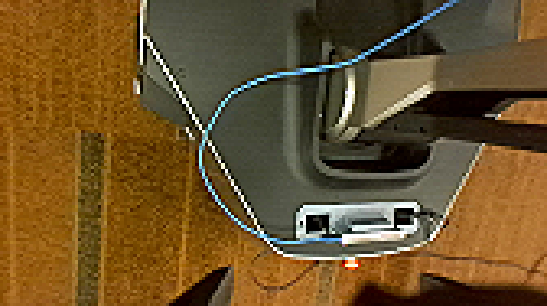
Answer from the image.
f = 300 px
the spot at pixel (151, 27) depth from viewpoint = 0.363m.
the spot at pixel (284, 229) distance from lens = 0.449m.
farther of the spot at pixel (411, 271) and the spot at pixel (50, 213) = The spot at pixel (411, 271).
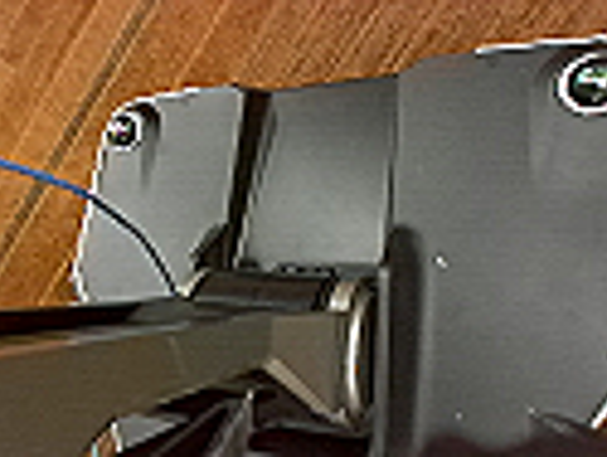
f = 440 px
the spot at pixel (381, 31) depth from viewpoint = 0.724m.
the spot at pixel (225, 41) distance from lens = 0.865m.
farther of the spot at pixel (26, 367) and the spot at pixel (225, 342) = The spot at pixel (225, 342).
